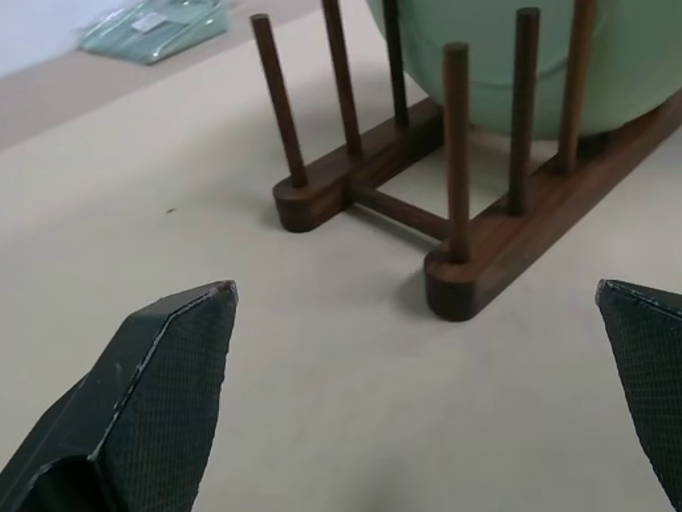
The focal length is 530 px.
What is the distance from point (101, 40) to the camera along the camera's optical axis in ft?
1.883

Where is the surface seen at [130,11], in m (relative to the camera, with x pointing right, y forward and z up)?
(-0.237, 0.604, 0.277)

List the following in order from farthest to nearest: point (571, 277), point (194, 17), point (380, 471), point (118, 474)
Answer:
point (194, 17) > point (571, 277) > point (380, 471) > point (118, 474)

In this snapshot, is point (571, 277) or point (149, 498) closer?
point (149, 498)

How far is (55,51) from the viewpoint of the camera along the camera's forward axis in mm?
586

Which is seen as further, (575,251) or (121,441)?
(575,251)

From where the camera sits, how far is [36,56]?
0.574 m

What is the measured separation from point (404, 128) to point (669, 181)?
13.6 cm

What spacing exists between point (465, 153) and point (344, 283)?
0.078 metres

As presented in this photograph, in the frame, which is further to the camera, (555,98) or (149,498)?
(555,98)

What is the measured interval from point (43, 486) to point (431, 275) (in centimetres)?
15.0

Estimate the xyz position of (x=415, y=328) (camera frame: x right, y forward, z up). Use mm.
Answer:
(28, 194, -27)

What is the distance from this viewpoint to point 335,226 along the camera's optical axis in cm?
25.4

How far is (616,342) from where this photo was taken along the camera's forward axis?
0.095m

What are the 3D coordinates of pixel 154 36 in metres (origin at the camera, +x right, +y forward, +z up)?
(-0.190, 0.546, 0.225)

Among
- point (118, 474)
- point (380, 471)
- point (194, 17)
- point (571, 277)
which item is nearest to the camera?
point (118, 474)

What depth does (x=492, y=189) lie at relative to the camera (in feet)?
0.847

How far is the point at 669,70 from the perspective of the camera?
20.3cm

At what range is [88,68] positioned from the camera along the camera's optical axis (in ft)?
1.768

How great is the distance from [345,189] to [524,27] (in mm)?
118

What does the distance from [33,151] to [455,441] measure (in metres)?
0.370

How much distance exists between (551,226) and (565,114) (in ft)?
0.151

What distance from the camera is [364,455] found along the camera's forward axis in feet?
0.508
